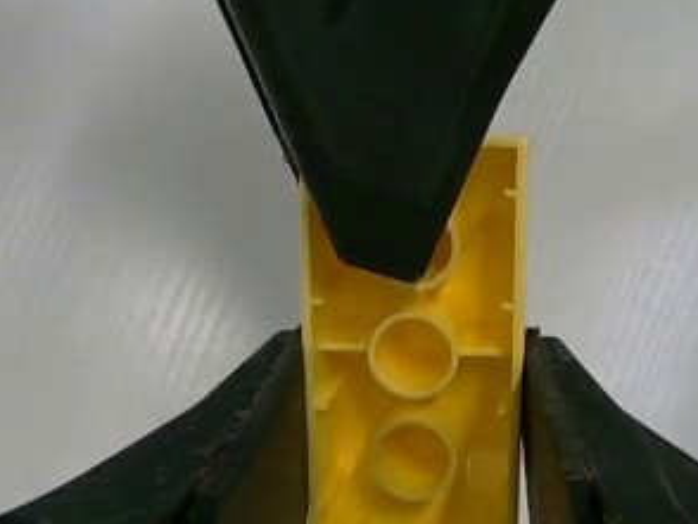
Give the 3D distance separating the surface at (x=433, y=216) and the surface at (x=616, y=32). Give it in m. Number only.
0.272
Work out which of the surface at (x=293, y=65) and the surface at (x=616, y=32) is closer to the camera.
surface at (x=293, y=65)
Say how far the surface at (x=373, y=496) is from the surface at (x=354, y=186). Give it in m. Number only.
0.050
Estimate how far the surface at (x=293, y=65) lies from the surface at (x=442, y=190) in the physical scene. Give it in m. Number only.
0.024
